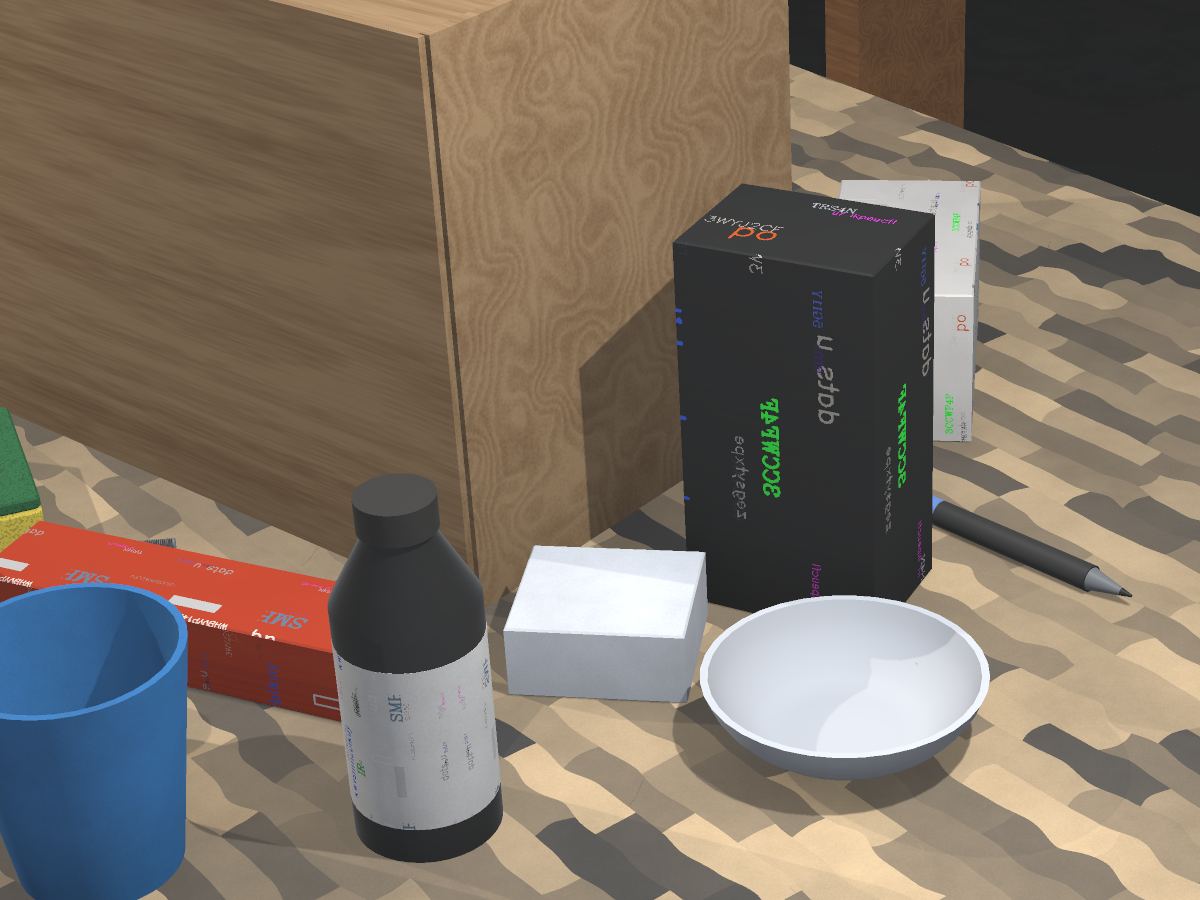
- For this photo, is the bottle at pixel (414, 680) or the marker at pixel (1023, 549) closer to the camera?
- The bottle.
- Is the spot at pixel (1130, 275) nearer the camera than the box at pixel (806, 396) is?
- Nope.
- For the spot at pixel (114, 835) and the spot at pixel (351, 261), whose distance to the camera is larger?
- The spot at pixel (351, 261).
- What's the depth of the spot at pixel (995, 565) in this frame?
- 43.0 inches.
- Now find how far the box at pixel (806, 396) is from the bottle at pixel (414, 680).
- 8.2 inches.
